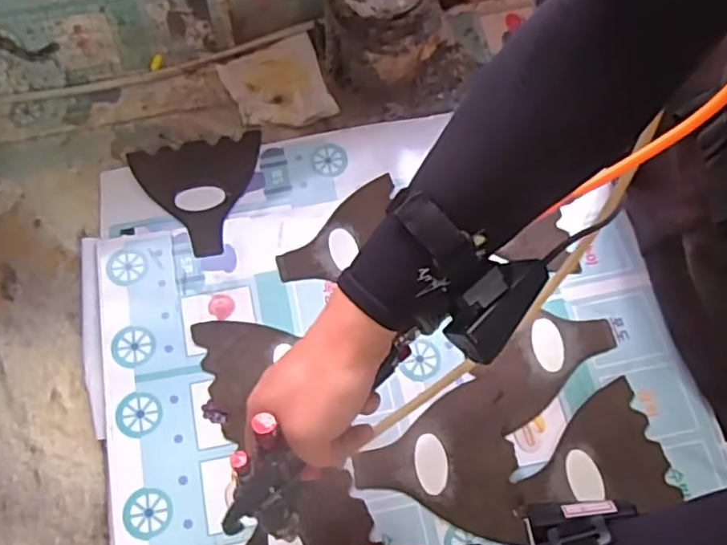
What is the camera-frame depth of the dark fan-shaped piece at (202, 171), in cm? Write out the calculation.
Opposite edges: (126, 160), (257, 160)
True span parallel to the image plane ~ 13.3 cm
Span in the image = 257 - 126 = 131 px
Focal length ~ 610 px
Depth = focal length * true span / span in the image = 610 * 13.3 / 131 = 61.9 cm
